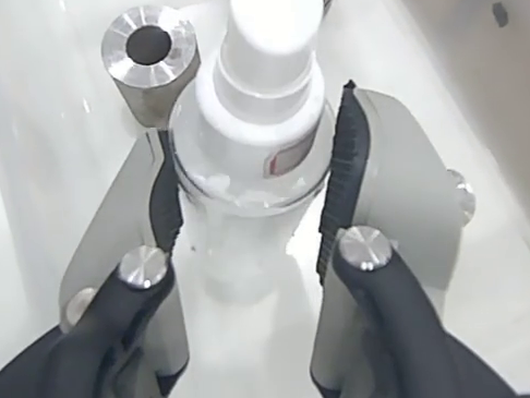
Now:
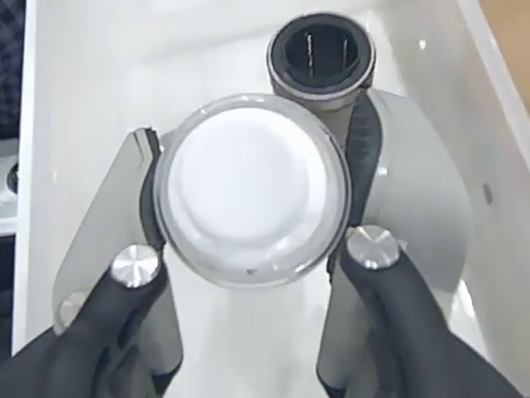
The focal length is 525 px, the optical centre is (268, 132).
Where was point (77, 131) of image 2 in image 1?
[6, 26]
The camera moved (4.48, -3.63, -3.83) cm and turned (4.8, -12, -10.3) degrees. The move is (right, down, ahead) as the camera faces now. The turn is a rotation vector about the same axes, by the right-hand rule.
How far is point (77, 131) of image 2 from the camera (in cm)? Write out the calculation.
In image 1: (6, 26)
Lens distortion: small
With the camera's turn undone = (6, 26) rotated by (-4.8, 12, 10.3) degrees = (151, 45)
Shift in y = 45 - 131 = -86 px
Pixels from centre = 45 - 132 = -87 px
Depth = (focal length * move down - pixels from centre * move ahead) / shift = (525 * (-3.63) - (-87) * (-3.83)) / (-86) = (-1905.75 - 333.21) / (-86) = -2238.96 / (-86) = 26.0 cm
